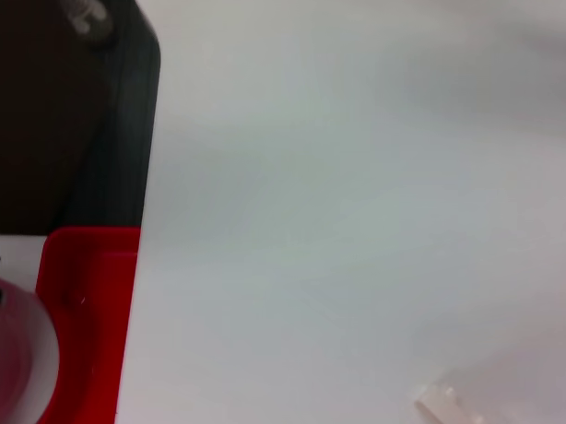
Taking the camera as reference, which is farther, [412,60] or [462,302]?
[412,60]

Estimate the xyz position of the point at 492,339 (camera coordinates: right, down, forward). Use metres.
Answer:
(0.092, 0.056, 0.246)

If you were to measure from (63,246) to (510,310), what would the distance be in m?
0.628

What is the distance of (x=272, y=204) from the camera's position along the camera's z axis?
0.275 metres

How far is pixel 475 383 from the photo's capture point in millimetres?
240

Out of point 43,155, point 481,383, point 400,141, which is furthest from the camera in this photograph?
point 43,155

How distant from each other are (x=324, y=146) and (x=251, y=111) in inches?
1.73

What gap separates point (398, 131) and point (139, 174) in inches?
36.05

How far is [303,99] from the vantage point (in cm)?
29.4

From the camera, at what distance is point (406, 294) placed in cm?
25.5

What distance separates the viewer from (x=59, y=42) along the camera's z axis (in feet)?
3.149

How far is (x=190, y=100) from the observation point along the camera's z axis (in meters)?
0.299

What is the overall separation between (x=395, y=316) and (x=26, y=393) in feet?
1.842

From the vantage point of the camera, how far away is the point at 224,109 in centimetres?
29.6

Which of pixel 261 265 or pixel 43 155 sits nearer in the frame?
pixel 261 265

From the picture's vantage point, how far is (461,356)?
24.4 cm

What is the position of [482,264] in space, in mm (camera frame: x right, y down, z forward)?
(92, 24, 258)
